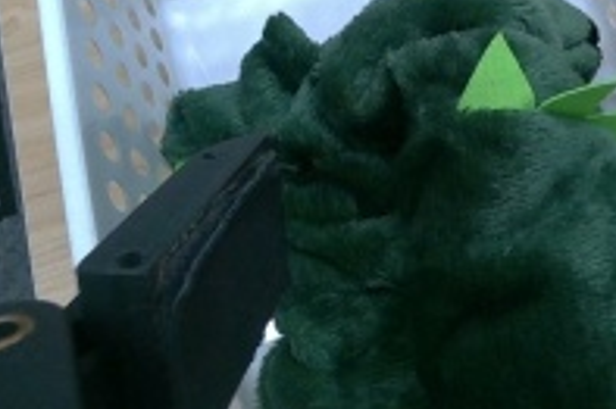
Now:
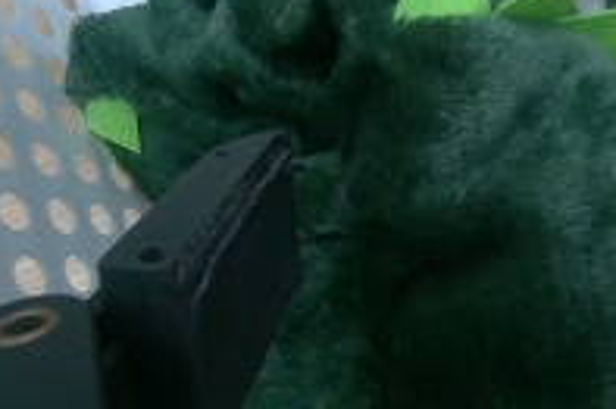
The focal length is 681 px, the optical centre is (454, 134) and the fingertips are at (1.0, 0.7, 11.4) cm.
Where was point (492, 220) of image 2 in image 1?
[532, 271]
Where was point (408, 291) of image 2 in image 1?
[458, 329]
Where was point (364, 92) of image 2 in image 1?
[430, 165]
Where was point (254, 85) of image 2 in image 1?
[328, 156]
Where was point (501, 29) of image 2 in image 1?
[543, 121]
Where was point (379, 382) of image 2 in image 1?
out of view
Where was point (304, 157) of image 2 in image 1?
[361, 220]
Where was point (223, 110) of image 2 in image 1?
[297, 176]
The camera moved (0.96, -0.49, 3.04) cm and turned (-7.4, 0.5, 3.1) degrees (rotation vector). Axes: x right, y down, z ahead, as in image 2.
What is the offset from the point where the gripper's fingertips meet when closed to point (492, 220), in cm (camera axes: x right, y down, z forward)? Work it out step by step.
Same point in image 1: (532, 271)
Lens distortion: small
With the camera's turn undone = (532, 271) rotated by (7.4, -0.5, -3.1) degrees = (530, 177)
Parallax in y = 177 - 220 = -43 px
Pixels from centre = 177 - 134 = 43 px
Depth = (focal length * move down - pixels from centre * move ahead) / parallax = (681 * (-0.49) - 43 * 3.04) / (-43) = (-333.69 - 130.72) / (-43) = -464.41 / (-43) = 10.8 cm
Right of the camera = (x - centre x) * depth / focal length = (492 - 454) * 10.8 / 681 = 0.6 cm
Down from the camera = (y - centre y) * depth / focal length = (220 - 134) * 10.8 / 681 = 1.4 cm
Offset = (right, down, depth) - fingertips = (0.6, 1.4, 10.8) - (1.0, 0.7, 11.4) = (-0.4, 0.7, -0.6) cm
Would the fingertips close on that exact spot? yes
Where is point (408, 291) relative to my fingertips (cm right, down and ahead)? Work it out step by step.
Same point in image 1: (458, 329)
Lens distortion: small
With the camera's turn undone = (458, 329) rotated by (7.4, -0.5, -3.1) degrees = (460, 236)
Parallax in y = 236 - 291 = -55 px
Pixels from centre = 236 - 134 = 102 px
Depth = (focal length * move down - pixels from centre * move ahead) / parallax = (681 * (-0.49) - 102 * 3.04) / (-55) = (-333.69 - 310.08) / (-55) = -643.77 / (-55) = 11.7 cm
Right of the camera = (x - centre x) * depth / focal length = (408 - 454) * 11.7 / 681 = -0.8 cm
Down from the camera = (y - centre y) * depth / focal length = (291 - 134) * 11.7 / 681 = 2.7 cm
Offset = (right, down, depth) - fingertips = (-0.8, 2.7, 11.7) - (1.0, 0.7, 11.4) = (-1.8, 2.0, 0.3) cm
Would the fingertips close on that exact spot? no
